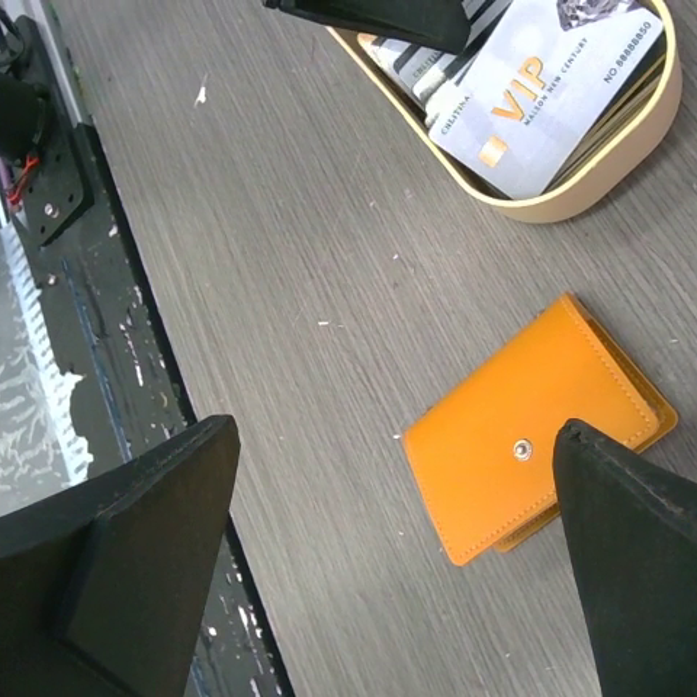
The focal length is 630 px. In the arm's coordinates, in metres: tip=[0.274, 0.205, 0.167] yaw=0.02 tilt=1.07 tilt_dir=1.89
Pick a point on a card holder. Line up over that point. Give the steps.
Card holder: pixel (558, 376)
Going straight down, the gripper lands at: (538, 431)
Gap right in the image ~ 0.008 m
Gap up in the image ~ 0.022 m
Image right, in the arm's axes = (cos(yaw), sin(yaw)) = (cos(0.02), sin(0.02)) = (1.000, 0.020)
Image up, in the arm's axes = (-sin(yaw), cos(yaw)) = (-0.020, 1.000)
Move = gap right * image right + gap up * image up = 0.008 * (1.000, 0.020) + 0.022 * (-0.020, 1.000) = (0.008, 0.022) m
New position = tip + move = (0.274, 0.205) + (0.008, 0.022) = (0.282, 0.227) m
Distance to move = sqrt(0.008**2 + 0.022**2) = 0.023 m
Lined up already (within 0.02 m)? 0.023 >= 0.02, so no
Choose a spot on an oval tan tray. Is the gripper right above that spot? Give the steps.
Oval tan tray: pixel (562, 202)
Going straight down, the gripper lands at: (538, 431)
Gap right in the image ~ 0.014 m
Gap up in the image ~ 0.093 m
Image right, in the arm's axes = (cos(yaw), sin(yaw)) = (cos(0.02), sin(0.02)) = (1.000, 0.020)
Image up, in the arm's axes = (-sin(yaw), cos(yaw)) = (-0.020, 1.000)
Move = gap right * image right + gap up * image up = 0.014 * (1.000, 0.020) + 0.093 * (-0.020, 1.000) = (0.012, 0.093) m
New position = tip + move = (0.274, 0.205) + (0.012, 0.093) = (0.286, 0.298) m
Distance to move = sqrt(0.012**2 + 0.093**2) = 0.094 m
Lined up (within 0.02 m)? 0.094 >= 0.02, so no
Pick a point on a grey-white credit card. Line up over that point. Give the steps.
Grey-white credit card: pixel (567, 47)
Going straight down, the gripper lands at: (538, 431)
Gap right in the image ~ 0.021 m
Gap up in the image ~ 0.152 m
Image right, in the arm's axes = (cos(yaw), sin(yaw)) = (cos(0.02), sin(0.02)) = (1.000, 0.020)
Image up, in the arm's axes = (-sin(yaw), cos(yaw)) = (-0.020, 1.000)
Move = gap right * image right + gap up * image up = 0.021 * (1.000, 0.020) + 0.152 * (-0.020, 1.000) = (0.018, 0.152) m
New position = tip + move = (0.274, 0.205) + (0.018, 0.152) = (0.292, 0.357) m
Distance to move = sqrt(0.018**2 + 0.152**2) = 0.153 m
Lined up already (within 0.02 m)? 0.153 >= 0.02, so no
